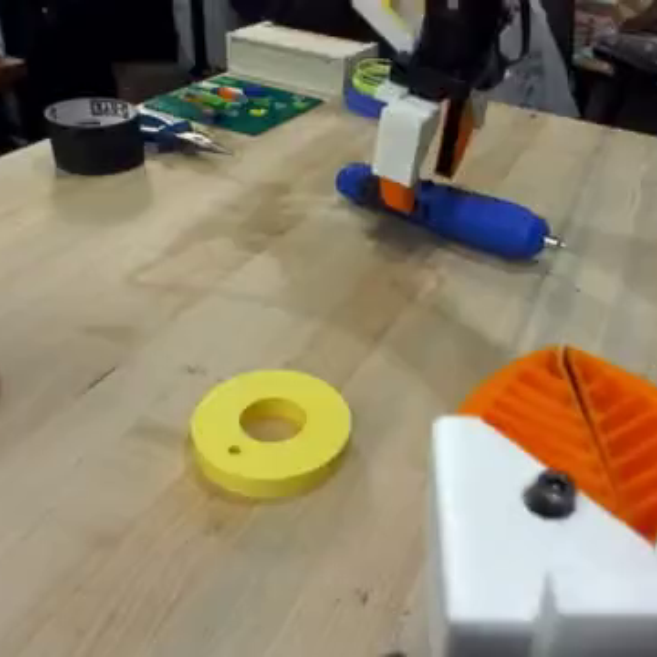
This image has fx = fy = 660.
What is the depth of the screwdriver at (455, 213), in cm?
61.5
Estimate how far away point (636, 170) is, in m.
0.802
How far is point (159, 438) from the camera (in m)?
0.377
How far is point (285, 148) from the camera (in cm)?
74.4
